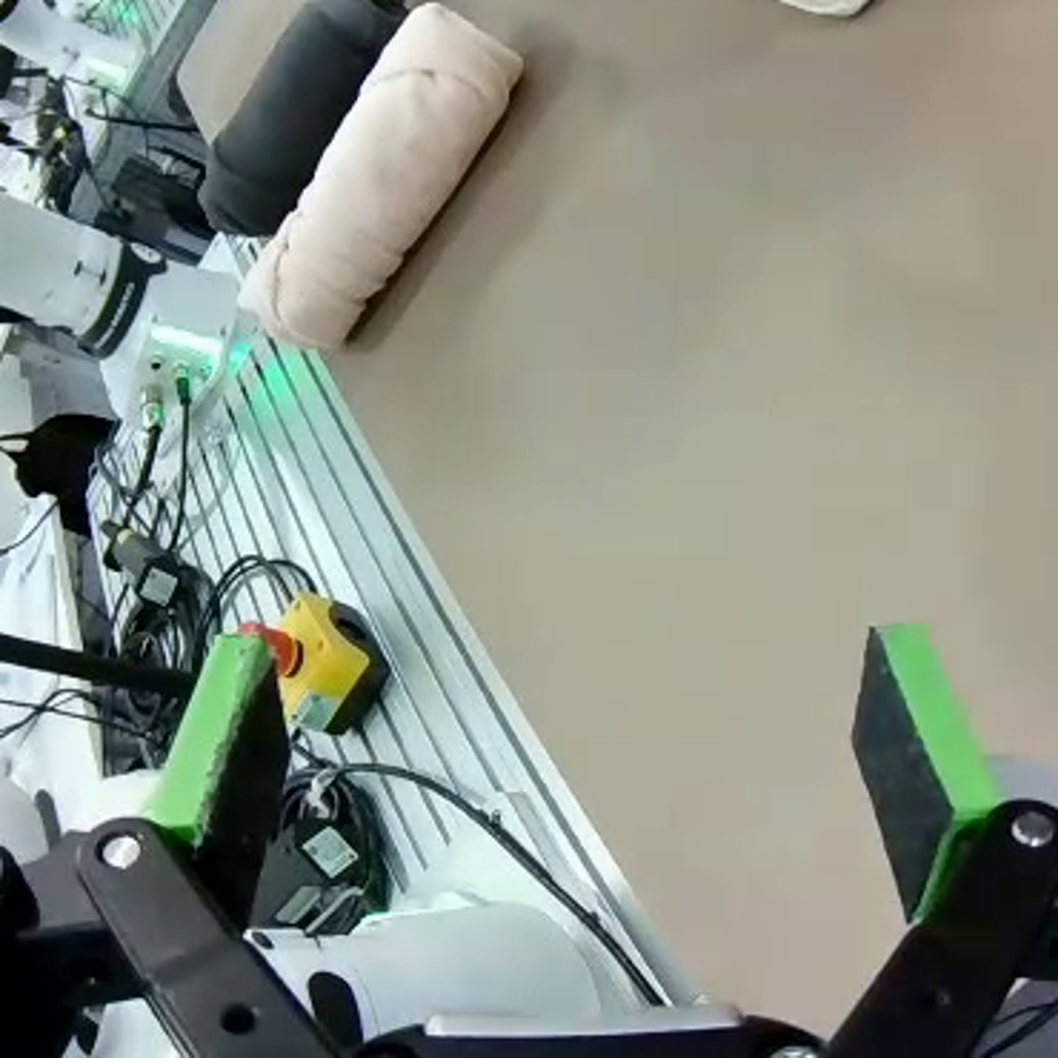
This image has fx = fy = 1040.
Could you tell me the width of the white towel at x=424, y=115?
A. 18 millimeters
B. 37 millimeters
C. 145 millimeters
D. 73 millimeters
D
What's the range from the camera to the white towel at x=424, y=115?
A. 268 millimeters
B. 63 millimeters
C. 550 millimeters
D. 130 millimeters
C
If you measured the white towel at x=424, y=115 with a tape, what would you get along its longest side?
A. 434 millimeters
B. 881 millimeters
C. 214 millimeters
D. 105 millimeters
C
